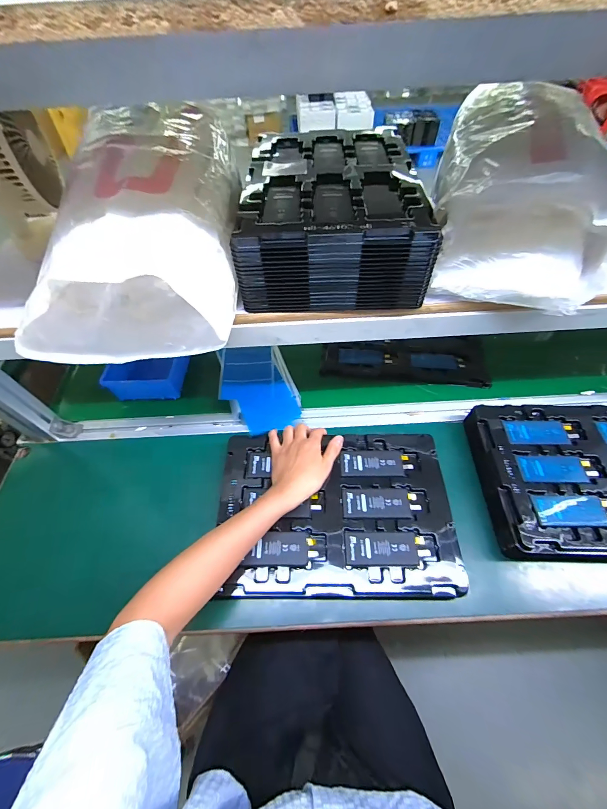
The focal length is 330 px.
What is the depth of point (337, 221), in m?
0.42
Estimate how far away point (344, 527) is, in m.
0.47
